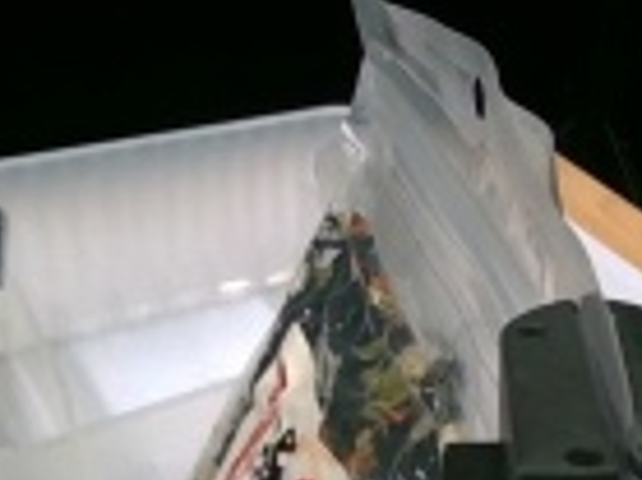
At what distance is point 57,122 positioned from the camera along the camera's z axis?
1.429 meters

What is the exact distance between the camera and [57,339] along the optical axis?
50.6cm

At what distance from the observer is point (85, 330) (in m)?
0.512

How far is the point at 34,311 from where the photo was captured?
1.630 ft

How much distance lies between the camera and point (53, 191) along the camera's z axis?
48.0 cm

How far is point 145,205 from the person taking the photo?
19.72 inches

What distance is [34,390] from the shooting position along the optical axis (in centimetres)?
47.4

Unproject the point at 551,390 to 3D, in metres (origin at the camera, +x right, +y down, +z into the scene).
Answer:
(0.021, 0.014, 0.089)

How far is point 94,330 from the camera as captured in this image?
1.686 feet

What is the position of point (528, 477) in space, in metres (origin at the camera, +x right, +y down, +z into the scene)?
(0.016, 0.018, 0.075)

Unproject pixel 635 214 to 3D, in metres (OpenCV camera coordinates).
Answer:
(0.212, -0.018, 0.656)

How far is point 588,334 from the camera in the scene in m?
0.103
